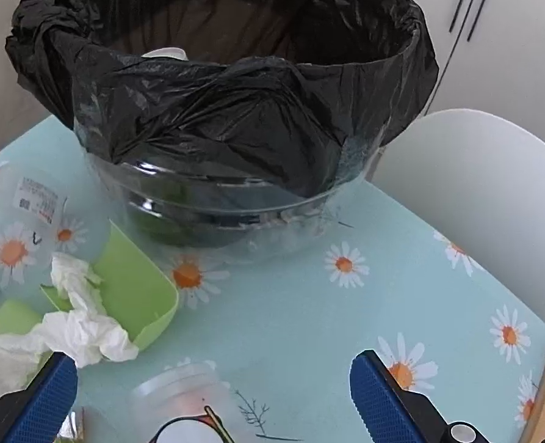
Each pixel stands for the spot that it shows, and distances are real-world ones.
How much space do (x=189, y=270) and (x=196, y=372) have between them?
0.081 meters

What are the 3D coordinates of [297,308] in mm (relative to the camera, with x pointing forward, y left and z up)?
(280, -20, -65)

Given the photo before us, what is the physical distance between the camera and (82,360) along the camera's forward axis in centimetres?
19.0

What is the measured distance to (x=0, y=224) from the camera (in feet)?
0.926

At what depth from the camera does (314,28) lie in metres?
0.309

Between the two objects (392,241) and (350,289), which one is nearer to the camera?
(350,289)

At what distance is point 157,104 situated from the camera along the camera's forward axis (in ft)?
0.466

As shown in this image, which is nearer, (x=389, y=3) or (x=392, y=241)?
(x=389, y=3)

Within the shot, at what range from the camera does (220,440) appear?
0.162 m

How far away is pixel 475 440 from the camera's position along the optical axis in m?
0.066

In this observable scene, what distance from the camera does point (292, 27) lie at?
1.051ft

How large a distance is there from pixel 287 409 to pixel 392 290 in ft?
0.431

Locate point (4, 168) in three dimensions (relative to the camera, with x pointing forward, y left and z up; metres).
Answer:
(0.235, 0.203, 0.046)

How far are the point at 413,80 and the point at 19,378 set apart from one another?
29.2cm

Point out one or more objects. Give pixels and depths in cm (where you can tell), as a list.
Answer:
- white chair (509,191): 38.6 cm
- cartoon label (192,435): 15.9 cm
- black bag (229,57)

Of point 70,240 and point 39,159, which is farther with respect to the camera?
point 39,159

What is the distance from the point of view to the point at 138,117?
0.150 meters

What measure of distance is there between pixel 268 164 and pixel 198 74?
0.186 feet
